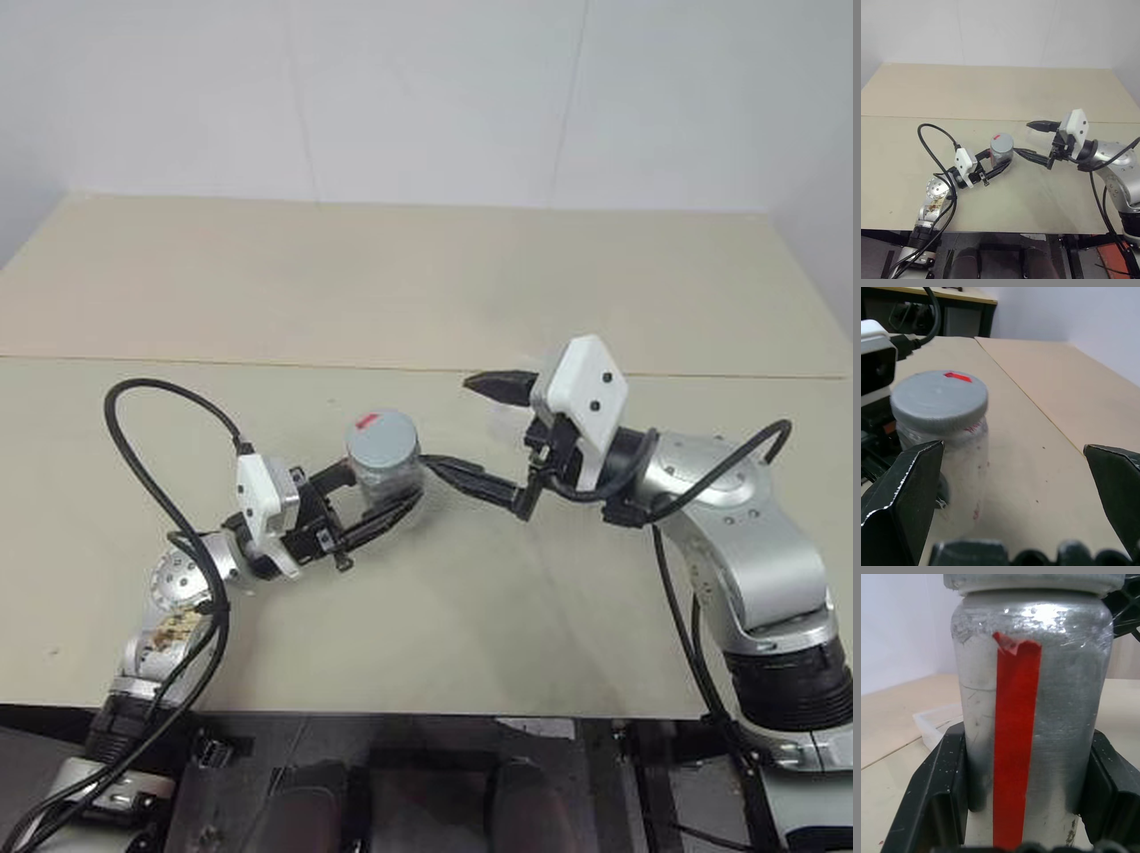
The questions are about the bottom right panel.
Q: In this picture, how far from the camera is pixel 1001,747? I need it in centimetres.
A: 6.2
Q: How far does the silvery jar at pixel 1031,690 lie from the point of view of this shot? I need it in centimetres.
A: 5.7
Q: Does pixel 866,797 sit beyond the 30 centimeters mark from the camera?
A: no
